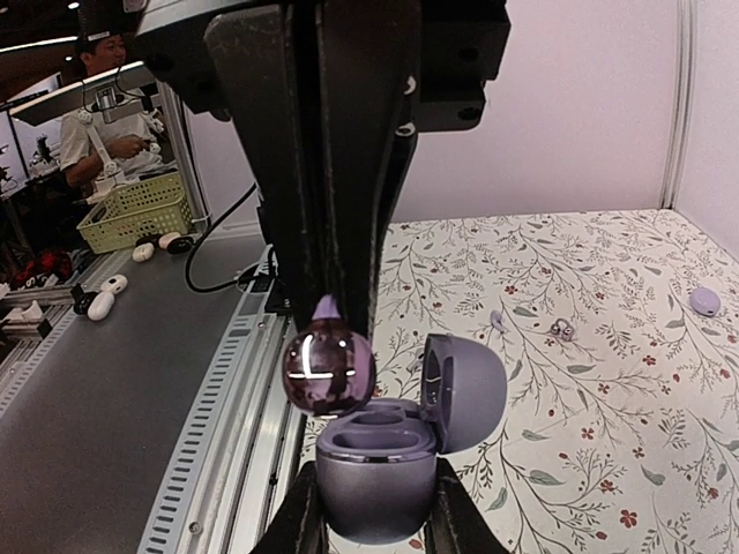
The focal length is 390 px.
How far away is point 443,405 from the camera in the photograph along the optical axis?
0.281ft

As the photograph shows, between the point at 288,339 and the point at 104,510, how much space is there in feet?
0.958

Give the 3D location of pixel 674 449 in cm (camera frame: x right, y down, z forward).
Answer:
(28.2, 16.2, 26.4)

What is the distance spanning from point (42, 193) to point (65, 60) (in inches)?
70.27

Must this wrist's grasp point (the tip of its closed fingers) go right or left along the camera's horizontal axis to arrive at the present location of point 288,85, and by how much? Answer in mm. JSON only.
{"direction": "left", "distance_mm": 18}

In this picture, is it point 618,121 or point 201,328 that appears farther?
point 618,121

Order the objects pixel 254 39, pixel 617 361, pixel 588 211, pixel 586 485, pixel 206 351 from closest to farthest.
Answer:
pixel 254 39, pixel 586 485, pixel 617 361, pixel 206 351, pixel 588 211

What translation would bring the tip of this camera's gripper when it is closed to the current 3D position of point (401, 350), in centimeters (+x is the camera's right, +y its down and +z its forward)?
(3.3, 3.3, 34.3)

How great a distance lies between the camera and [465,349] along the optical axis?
0.090m

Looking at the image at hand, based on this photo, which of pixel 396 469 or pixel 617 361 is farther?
pixel 617 361

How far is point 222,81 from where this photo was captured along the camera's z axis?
0.237 ft

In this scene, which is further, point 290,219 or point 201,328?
point 201,328

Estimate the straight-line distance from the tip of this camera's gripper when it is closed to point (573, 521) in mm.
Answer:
257

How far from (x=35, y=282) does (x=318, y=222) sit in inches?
55.85

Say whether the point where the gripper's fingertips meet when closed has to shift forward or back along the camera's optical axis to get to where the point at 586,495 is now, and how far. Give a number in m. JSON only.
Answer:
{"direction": "forward", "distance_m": 0.162}

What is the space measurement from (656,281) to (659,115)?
41.1 centimetres

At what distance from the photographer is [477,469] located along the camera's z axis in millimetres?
299

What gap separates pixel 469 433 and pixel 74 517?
0.415 metres

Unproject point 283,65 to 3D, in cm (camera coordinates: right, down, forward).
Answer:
(-1.8, -4.2, 7.1)

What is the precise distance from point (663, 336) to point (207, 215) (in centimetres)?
81.9

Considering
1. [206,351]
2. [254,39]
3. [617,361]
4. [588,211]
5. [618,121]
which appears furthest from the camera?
[588,211]

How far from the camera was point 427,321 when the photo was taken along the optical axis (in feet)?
1.550

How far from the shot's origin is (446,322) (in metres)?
0.469

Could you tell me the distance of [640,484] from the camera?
24.8 centimetres

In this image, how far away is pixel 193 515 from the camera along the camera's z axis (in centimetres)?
27.6

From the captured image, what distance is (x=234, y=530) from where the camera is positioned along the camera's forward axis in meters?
0.266

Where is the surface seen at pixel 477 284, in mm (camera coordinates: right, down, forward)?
(146, 13, 527)
